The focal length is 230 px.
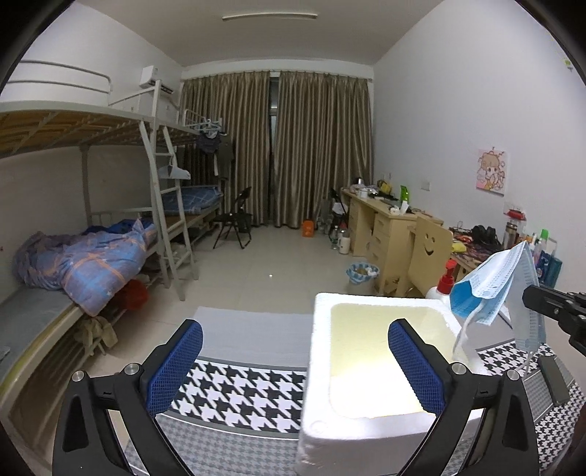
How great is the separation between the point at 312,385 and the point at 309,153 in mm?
3701

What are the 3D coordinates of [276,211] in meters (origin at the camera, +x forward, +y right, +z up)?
(3.732, -0.303, 0.730)

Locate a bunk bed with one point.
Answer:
(92, 220)

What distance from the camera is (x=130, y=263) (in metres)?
1.06

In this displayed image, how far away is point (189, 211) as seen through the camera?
2659mm

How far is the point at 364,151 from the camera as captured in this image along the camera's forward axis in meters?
3.36

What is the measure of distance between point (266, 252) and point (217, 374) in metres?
2.50

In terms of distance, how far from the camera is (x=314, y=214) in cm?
373.7

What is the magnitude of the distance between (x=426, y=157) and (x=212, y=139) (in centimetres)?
248.5

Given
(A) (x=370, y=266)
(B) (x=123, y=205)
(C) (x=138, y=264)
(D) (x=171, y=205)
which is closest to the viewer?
(C) (x=138, y=264)

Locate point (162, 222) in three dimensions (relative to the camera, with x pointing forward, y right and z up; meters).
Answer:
(1.451, -0.978, 0.241)

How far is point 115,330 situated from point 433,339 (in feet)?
6.06

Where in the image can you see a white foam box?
(366, 366)

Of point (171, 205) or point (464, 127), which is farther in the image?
point (171, 205)

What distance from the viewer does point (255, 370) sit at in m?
0.33

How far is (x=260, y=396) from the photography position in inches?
11.25

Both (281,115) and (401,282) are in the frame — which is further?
(281,115)

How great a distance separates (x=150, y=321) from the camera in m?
1.40

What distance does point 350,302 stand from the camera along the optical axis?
0.25m
